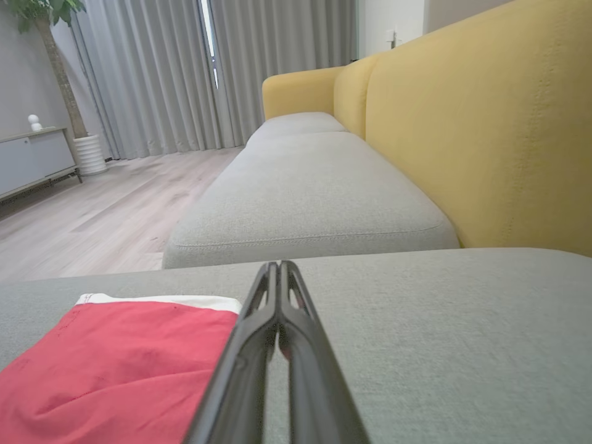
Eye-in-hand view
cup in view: 0.
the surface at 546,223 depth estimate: 47.1 cm.
